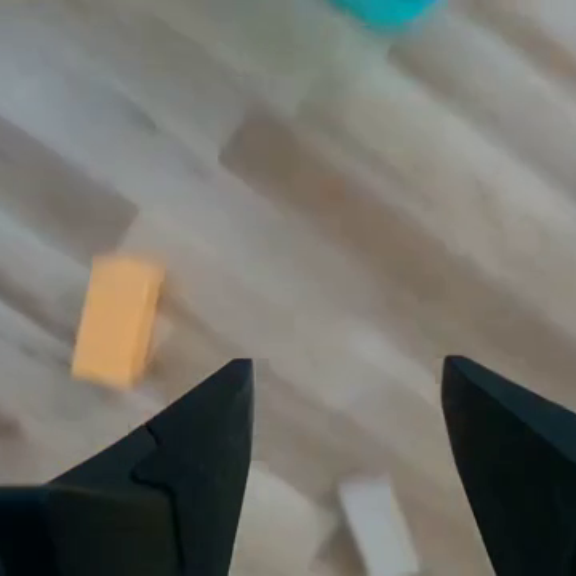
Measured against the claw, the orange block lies left.
